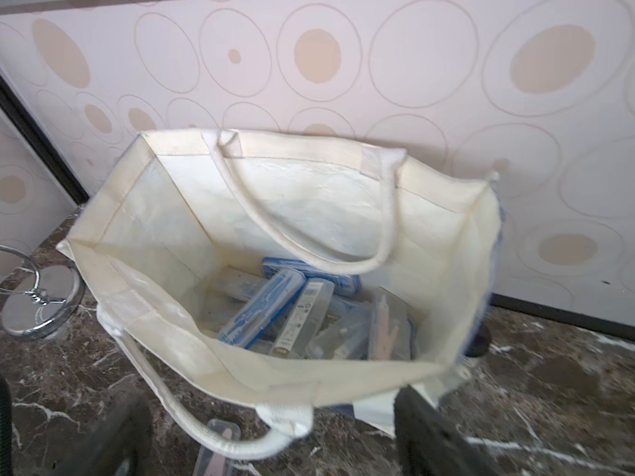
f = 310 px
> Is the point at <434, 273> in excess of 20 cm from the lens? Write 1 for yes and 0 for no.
1
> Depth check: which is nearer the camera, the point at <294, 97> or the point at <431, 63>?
the point at <431, 63>
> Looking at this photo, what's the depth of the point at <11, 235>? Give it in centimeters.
60.8 cm
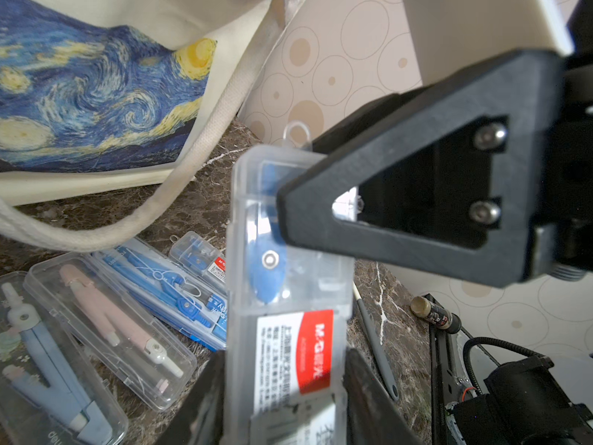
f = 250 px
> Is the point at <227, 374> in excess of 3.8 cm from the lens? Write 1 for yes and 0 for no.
1
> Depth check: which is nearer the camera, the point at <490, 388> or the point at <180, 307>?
the point at <180, 307>
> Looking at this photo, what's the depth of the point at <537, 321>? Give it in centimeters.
57.7 cm
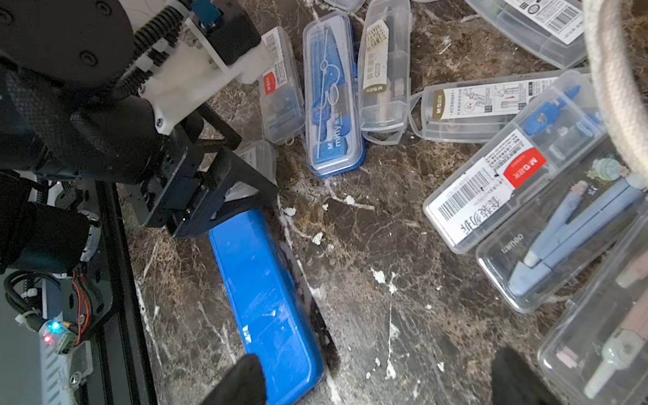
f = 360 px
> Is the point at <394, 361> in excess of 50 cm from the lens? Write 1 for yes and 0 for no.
0
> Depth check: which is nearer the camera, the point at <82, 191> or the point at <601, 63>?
the point at <601, 63>
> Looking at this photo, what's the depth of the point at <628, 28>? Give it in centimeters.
21.2 cm
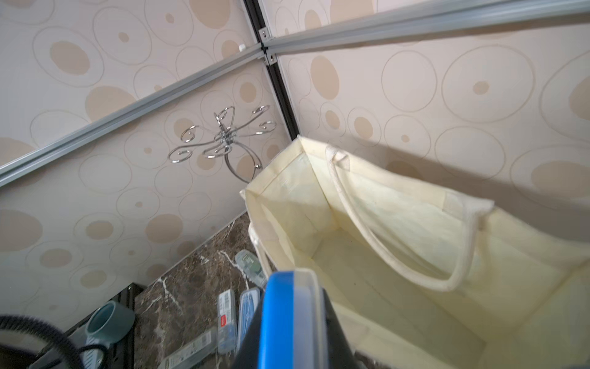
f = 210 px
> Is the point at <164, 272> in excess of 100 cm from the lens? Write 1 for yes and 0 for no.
0
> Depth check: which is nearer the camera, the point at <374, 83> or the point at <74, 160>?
the point at <374, 83>
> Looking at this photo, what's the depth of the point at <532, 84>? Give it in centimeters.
25.1 cm
